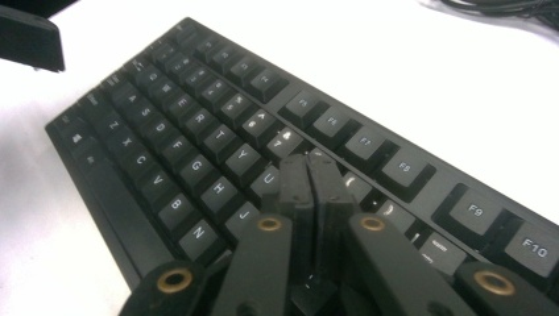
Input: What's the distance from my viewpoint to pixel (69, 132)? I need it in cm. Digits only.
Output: 17.8
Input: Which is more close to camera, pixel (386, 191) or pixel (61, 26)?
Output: pixel (386, 191)
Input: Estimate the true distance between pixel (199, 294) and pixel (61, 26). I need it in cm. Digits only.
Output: 36.3
